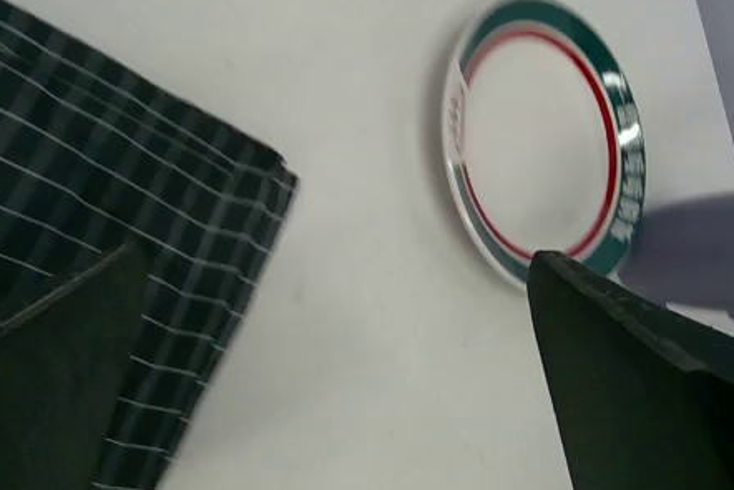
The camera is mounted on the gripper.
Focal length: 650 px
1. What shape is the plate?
Round, with a raised rim.
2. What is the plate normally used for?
It is normally used for serving or holding food.
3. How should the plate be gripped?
Gently, by its rim.
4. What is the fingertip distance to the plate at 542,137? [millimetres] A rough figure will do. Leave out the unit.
327
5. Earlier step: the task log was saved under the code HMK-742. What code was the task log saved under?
The task log was saved under HMK-742.
